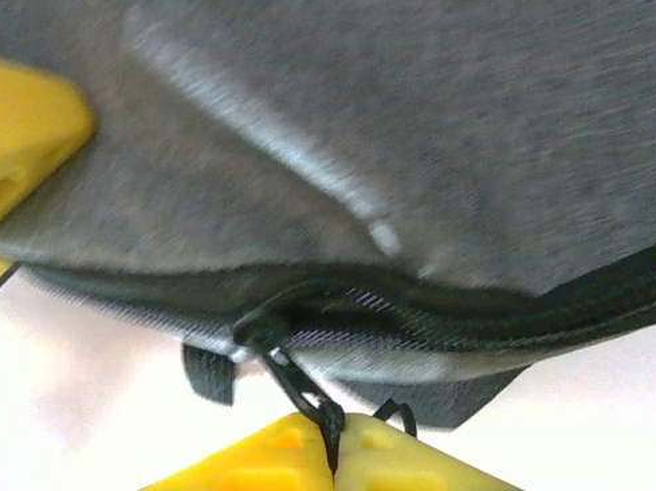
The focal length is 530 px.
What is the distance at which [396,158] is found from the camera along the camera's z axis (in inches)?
4.79

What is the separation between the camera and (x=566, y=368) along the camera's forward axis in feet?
0.531

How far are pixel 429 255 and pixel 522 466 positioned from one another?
0.097 metres

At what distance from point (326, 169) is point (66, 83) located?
7.2cm

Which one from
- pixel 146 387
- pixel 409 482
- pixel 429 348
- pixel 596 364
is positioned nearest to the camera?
pixel 409 482

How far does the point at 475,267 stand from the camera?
11.5cm

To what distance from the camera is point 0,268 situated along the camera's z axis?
142mm

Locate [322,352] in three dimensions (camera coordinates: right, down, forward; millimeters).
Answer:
(-1, 22, 110)

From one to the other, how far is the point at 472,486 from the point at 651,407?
116 mm

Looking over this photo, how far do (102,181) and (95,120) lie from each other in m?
0.019

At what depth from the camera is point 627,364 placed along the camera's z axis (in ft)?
0.508

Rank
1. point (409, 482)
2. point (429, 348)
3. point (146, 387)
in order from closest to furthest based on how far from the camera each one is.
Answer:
point (409, 482) < point (429, 348) < point (146, 387)

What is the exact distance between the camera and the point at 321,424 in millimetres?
86

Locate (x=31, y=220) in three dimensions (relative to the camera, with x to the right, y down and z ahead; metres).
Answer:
(-0.072, -0.006, 0.127)

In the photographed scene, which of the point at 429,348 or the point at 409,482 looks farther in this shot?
the point at 429,348

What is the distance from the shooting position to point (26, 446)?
0.273 metres

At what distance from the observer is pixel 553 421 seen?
0.539ft

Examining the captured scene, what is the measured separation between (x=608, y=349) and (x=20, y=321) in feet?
0.874

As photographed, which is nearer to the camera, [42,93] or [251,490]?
[251,490]

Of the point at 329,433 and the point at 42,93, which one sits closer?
the point at 329,433

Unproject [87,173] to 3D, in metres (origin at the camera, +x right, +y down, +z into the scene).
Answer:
(-0.060, -0.018, 0.131)

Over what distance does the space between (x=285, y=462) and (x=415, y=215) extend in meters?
0.063

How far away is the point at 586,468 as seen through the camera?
0.529 feet
